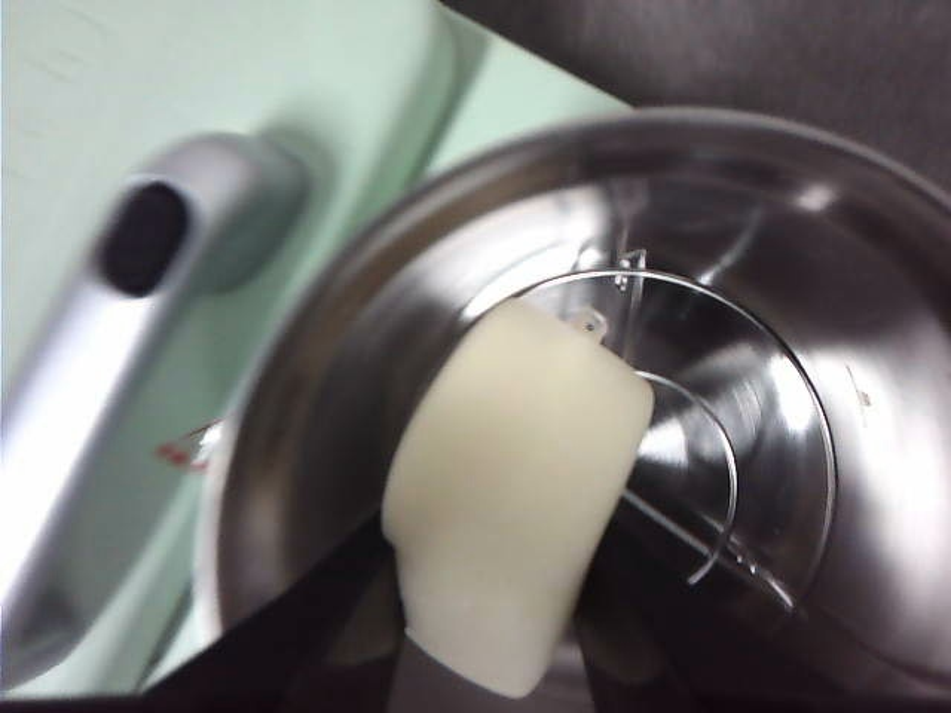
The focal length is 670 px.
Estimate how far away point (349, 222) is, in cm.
17.2
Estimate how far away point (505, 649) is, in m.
0.10
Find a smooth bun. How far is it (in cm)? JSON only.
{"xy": [513, 513], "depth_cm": 9.2}
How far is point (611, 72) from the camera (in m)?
0.25
